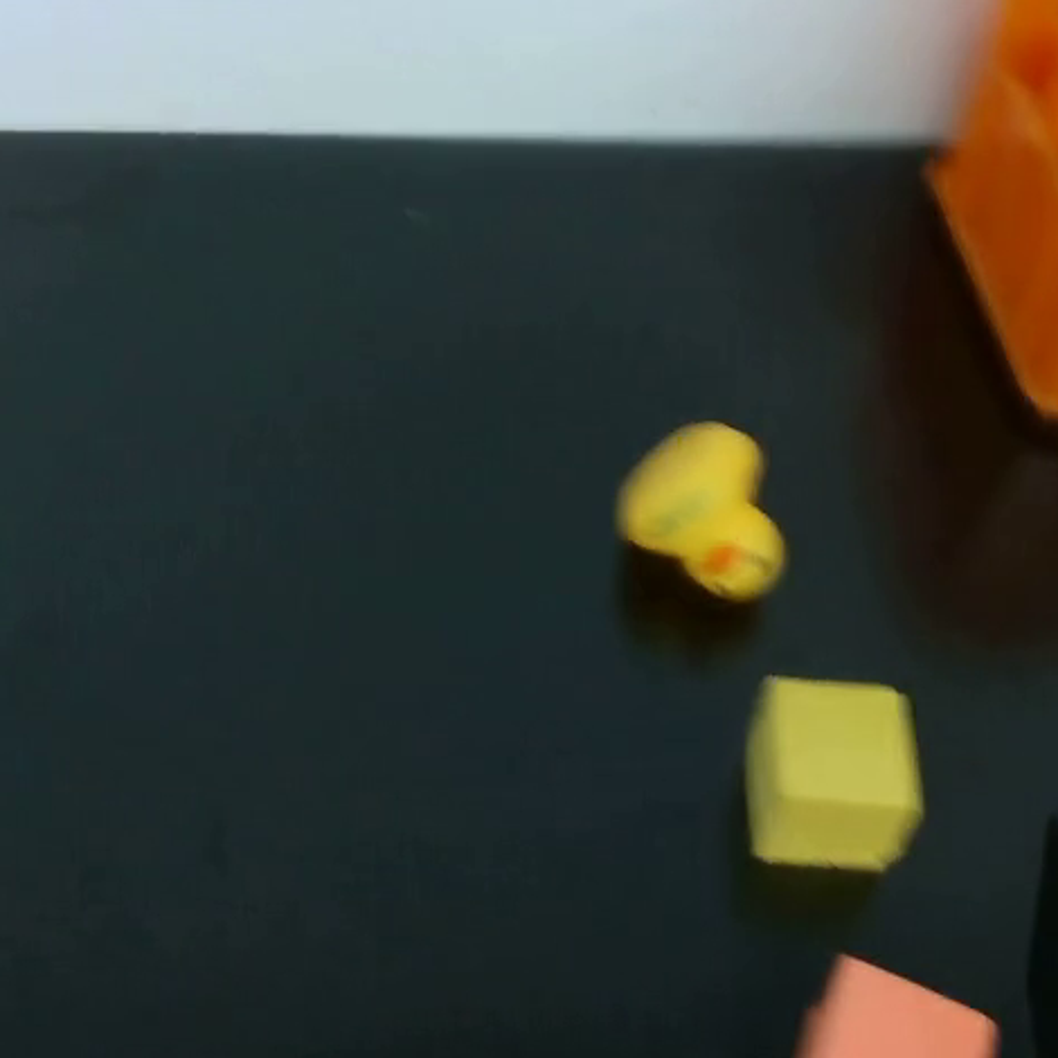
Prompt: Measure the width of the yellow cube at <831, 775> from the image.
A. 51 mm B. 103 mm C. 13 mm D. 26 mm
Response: A

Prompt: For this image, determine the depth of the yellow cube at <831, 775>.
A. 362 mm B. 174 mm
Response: A

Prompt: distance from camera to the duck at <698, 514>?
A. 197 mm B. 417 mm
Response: B

